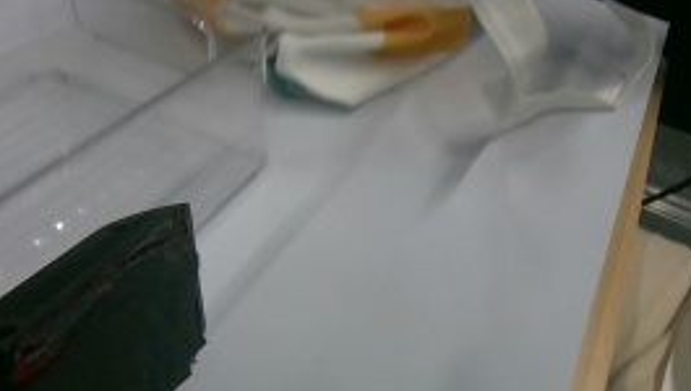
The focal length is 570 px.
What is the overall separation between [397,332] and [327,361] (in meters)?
0.032

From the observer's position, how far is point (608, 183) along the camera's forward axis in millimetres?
319

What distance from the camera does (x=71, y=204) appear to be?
0.673 feet

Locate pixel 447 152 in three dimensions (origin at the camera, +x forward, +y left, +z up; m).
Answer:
(0.330, -0.061, 0.025)

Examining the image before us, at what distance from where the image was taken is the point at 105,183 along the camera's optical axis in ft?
0.712

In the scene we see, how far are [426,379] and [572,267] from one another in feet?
0.333

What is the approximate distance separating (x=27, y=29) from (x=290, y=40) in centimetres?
18.4

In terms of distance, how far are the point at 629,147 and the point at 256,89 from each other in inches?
9.39

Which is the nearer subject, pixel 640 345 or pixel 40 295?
pixel 40 295

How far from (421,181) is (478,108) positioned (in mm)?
87

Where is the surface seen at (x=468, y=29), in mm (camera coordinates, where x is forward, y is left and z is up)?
(400, -88, 119)

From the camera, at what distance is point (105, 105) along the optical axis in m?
0.342

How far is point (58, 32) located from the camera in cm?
39.6

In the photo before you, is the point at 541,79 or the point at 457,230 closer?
the point at 457,230

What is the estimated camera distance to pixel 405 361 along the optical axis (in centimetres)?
22.9

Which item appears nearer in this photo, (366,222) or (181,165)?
(181,165)

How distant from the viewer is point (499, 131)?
350 millimetres

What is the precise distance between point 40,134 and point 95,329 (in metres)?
0.288

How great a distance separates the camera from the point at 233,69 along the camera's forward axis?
0.249 m

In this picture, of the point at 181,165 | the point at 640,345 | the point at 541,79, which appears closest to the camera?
the point at 181,165

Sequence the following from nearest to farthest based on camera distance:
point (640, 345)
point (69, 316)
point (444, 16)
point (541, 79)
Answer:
point (69, 316) < point (640, 345) < point (444, 16) < point (541, 79)

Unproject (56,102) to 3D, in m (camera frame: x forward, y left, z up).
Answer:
(0.342, 0.160, 0.052)

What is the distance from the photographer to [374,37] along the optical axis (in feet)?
1.127
